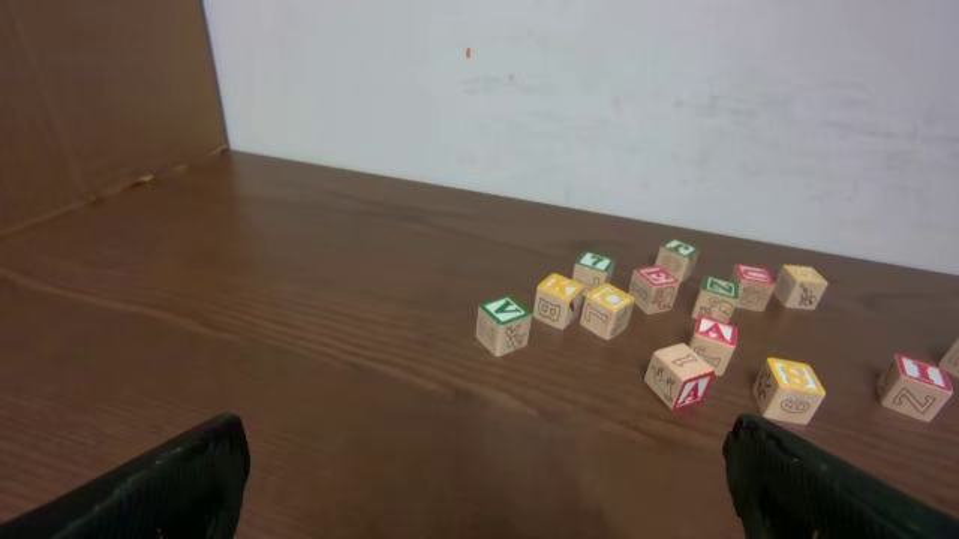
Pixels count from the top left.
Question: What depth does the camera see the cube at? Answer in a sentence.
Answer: Judging by eye, the cube is 14.1 in from the camera.

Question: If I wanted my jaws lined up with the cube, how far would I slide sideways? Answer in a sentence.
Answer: To line the gripper up with the cube, it needs to move 6.7 in right.

